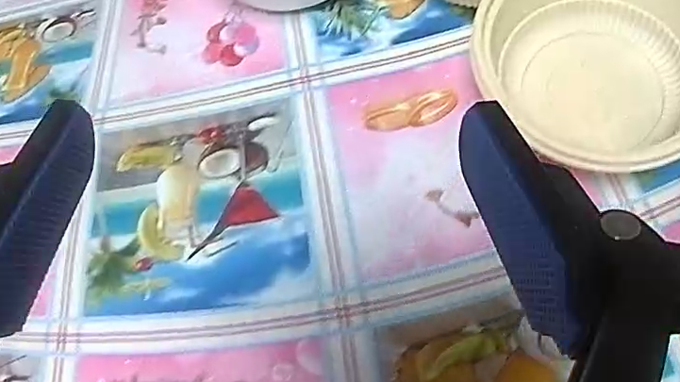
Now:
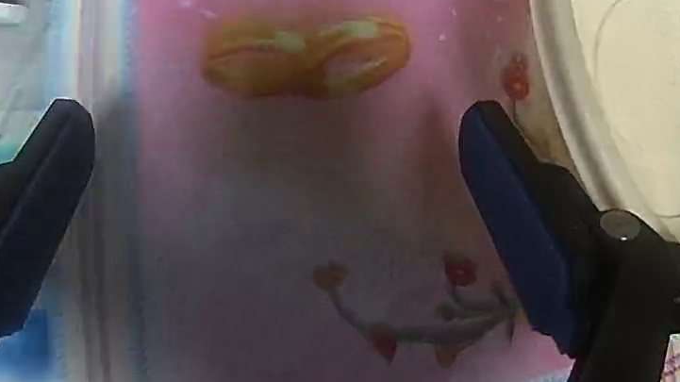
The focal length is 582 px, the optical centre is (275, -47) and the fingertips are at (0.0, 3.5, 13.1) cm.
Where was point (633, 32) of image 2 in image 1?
[572, 73]
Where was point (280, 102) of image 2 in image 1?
[403, 131]
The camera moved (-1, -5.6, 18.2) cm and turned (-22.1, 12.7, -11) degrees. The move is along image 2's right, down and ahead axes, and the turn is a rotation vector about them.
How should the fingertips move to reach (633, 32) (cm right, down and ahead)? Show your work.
Match in image 1: (572, 73)
Lens distortion: large, but it has little effect on this depth
Corrected for the turn = (572, 73) rotated by (22.1, -12.7, 11) degrees = (415, -116)
Shift in x = 415 - 633 = -218 px
Pixels from centre = 415 - 275 = 140 px
Depth = (focal length * move right - pixels from centre * move ahead) / shift = (582 * (-1) - 140 * 18.2) / (-218) = (-582 - 2548) / (-218) = -3130 / (-218) = 14.4 cm
Right of the camera ≈ 10.3 cm
Down from the camera ≈ 2.3 cm
Offset = (right, down, depth) - fingertips = (10.3, 2.3, 14.4) - (0.0, 3.5, 13.1) = (10.3, -1.2, 1.3) cm
Would the fingertips close on that exact spot? no
